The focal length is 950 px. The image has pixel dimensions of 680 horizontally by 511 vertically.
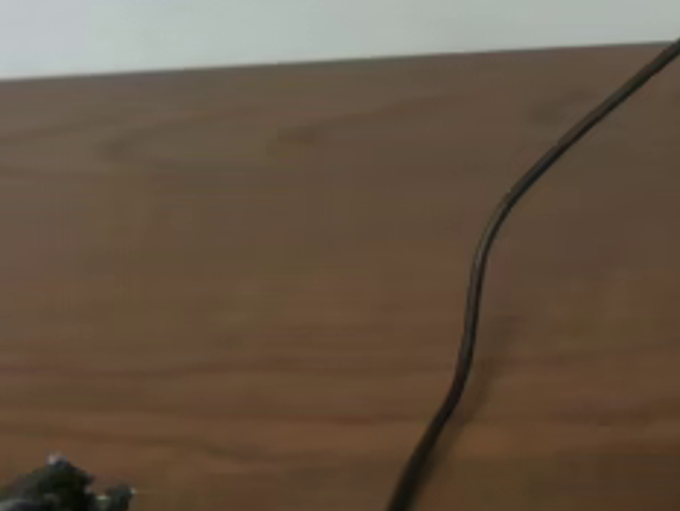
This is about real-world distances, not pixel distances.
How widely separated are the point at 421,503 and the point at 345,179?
221 mm

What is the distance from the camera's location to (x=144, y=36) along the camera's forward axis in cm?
64.1

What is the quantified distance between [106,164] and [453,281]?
0.768ft

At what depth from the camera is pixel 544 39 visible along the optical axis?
59.3 centimetres

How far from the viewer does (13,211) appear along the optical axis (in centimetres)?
52.4

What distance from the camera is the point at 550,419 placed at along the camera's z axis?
329 mm

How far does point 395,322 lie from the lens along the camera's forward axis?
1.280 feet

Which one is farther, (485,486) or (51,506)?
(485,486)

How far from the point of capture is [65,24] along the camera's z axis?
64.7 centimetres

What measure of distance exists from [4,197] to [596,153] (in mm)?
308

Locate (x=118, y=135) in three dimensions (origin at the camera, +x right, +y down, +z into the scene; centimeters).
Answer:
(-12.3, -7.0, 58.3)

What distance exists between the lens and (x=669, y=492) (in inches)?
11.45

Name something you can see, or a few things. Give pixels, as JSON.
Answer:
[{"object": "cable", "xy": [474, 296]}]

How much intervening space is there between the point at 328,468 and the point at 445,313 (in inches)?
3.45

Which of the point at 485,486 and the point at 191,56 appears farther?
the point at 191,56

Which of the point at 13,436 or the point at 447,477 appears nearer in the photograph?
the point at 447,477

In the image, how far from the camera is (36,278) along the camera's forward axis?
0.466 m

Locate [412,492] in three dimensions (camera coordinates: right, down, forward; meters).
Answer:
(0.025, 0.077, 0.315)
